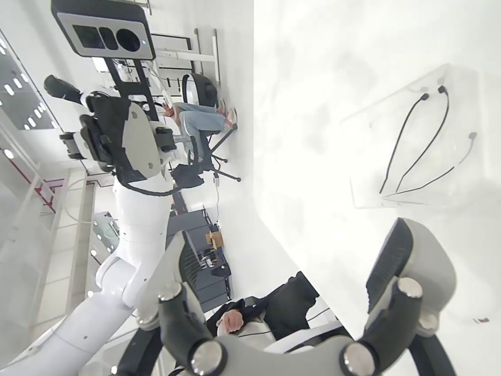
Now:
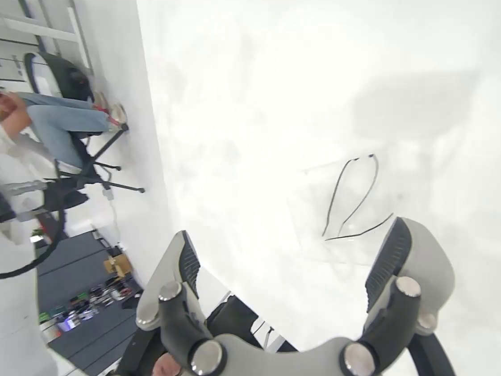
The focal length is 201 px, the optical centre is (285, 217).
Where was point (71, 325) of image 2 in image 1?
hidden
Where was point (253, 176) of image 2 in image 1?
[322, 137]
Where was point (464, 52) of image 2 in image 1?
out of view
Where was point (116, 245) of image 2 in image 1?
[215, 223]
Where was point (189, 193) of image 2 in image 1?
[269, 161]
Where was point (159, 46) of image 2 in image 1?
[264, 34]
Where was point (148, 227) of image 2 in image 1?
[238, 211]
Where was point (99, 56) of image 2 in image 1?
[226, 71]
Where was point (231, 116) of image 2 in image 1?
[309, 82]
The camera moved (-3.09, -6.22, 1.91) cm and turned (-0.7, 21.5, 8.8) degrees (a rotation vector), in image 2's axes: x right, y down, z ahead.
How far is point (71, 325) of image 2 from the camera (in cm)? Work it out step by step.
Same point in image 1: hidden, so can't triangulate
Estimated depth ~ 347.0 cm
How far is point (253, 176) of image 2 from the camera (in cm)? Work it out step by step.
Same point in image 1: (322, 137)
Lens distortion: small
Without the rotation = (322, 137) rotated by (0.7, -21.5, -8.8) degrees = (233, 134)
Disparity in y = 134 - 176 = -42 px
Pixels from centre = 134 - 217 = -83 px
Depth = (focal length * move down - pixels from centre * move ahead) / disparity = (201 * (-6.22) - (-83) * 1.91) / (-42) = (-1250.22 - (-158.53)) / (-42) = -1091.69 / (-42) = 26.0 cm
